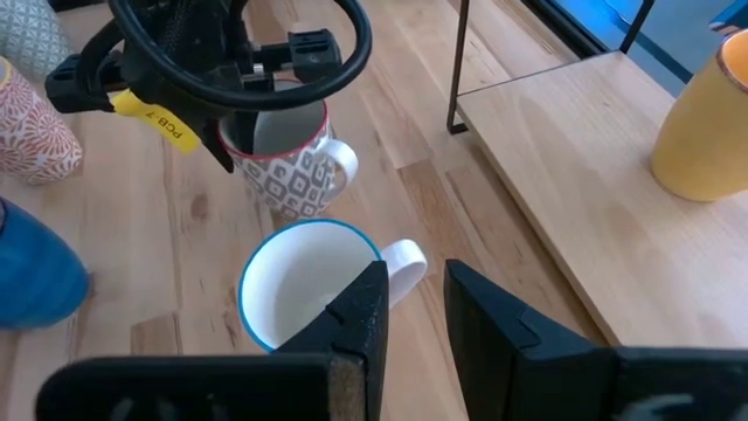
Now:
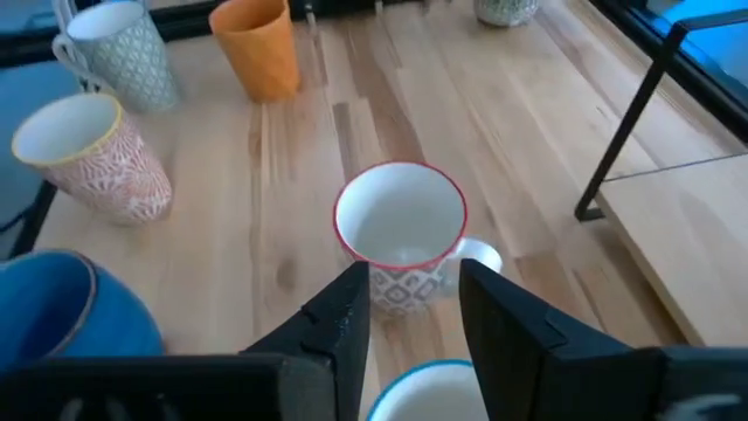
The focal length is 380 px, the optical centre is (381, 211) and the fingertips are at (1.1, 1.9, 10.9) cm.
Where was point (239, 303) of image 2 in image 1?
[158, 235]
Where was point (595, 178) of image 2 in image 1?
[452, 93]
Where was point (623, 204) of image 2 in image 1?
[475, 110]
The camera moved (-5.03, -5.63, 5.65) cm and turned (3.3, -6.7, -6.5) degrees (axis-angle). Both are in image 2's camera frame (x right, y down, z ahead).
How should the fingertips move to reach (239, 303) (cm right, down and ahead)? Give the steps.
Same point in image 1: (158, 235)
Lens distortion: small
Without the rotation = (158, 235) rotated by (-3.3, 6.7, 6.5) degrees = (211, 233)
Disparity in y = 233 - 303 = -70 px
Pixels from centre = 233 - 211 = 22 px
Depth = (focal length · move down - pixels from centre · move ahead) / disparity = (380 · (-5.63) - 22 · 5.65) / (-70) = (-2139.4 - 124.3) / (-70) = -2263.7 / (-70) = 32.3 cm
Right of the camera = (x - centre x) · depth / focal length = (239 - 381) · 32.3 / 380 = -12.1 cm
Down from the camera = (y - centre y) · depth / focal length = (303 - 211) · 32.3 / 380 = 7.8 cm
From the fingertips = (right, down, depth) - fingertips = (-12.1, 7.8, 32.3) - (1.1, 1.9, 10.9) = (-13.2, 5.9, 21.4) cm
Between the fingers? no
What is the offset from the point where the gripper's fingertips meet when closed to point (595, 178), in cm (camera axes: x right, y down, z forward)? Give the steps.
Same point in image 1: (452, 93)
Lens distortion: small
Without the rotation = (452, 93) rotated by (-3.3, 6.7, 6.5) degrees = (510, 125)
Disparity in x = 510 - 595 = -85 px
Pixels from centre = 510 - 381 = 129 px
Depth = (focal length · move right - pixels from centre · move ahead) / disparity = (380 · (-5.03) - 129 · 5.65) / (-85) = (-1911.4 - 728.85) / (-85) = -2640.25 / (-85) = 31.1 cm
Right of the camera ≈ 17.7 cm
Down from the camera ≈ -2.7 cm
From the fingertips = (right, down, depth) - fingertips = (17.7, -2.7, 31.1) - (1.1, 1.9, 10.9) = (16.6, -4.6, 20.2) cm
Between the fingers? no
